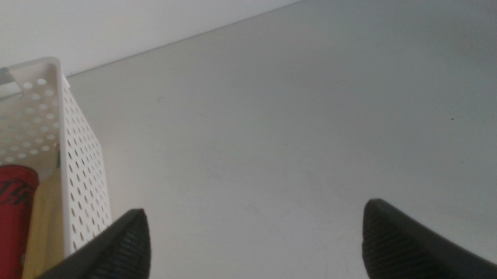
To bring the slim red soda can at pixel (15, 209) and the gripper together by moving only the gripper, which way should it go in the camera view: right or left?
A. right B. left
B
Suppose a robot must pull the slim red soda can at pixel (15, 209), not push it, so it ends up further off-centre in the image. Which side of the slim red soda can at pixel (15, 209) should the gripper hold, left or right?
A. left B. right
A
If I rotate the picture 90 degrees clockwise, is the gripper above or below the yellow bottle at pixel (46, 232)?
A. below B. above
A
